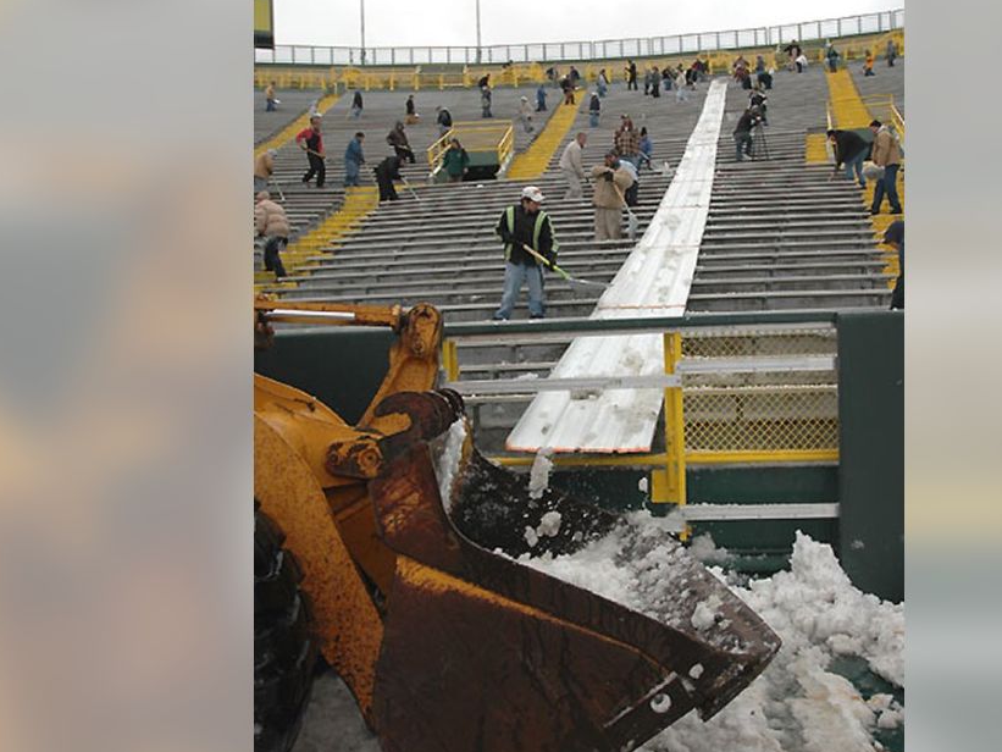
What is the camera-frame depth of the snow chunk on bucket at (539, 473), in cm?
336.4
